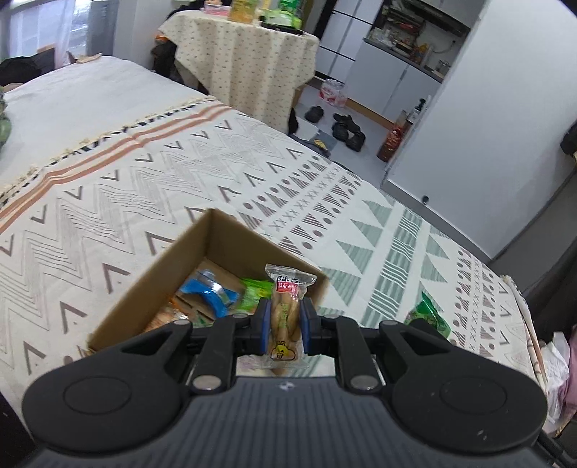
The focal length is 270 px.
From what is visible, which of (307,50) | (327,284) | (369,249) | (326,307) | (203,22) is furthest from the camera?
(307,50)

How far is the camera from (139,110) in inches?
21.72

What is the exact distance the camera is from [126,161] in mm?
431

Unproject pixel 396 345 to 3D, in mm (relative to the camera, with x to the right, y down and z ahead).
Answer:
(35, 34, 75)

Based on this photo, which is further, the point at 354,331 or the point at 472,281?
the point at 472,281

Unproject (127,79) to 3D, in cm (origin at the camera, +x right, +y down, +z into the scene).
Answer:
(-52.7, -53.2, 65.9)

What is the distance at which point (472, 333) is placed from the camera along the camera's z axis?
1.320 ft

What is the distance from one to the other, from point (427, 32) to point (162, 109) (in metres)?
2.817

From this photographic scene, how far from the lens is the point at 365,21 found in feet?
6.834

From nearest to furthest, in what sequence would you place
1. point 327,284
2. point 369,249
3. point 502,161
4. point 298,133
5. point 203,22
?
point 327,284 < point 369,249 < point 203,22 < point 502,161 < point 298,133

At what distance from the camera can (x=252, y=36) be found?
0.623 meters

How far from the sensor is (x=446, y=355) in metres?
0.063

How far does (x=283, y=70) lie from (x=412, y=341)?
2.939 ft

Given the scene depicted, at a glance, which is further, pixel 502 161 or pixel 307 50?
pixel 502 161

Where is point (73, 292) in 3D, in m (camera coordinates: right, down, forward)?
(-0.265, 0.066, 0.251)

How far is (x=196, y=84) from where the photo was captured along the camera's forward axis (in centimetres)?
106.5

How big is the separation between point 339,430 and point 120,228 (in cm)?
38.4

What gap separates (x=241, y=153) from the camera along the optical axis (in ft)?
1.816

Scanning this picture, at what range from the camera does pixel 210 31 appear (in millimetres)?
604

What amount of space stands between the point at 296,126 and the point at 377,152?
2.121 ft

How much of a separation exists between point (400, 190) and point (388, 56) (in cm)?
145.9

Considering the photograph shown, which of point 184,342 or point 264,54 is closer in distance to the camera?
point 184,342

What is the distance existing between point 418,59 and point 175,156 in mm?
2763
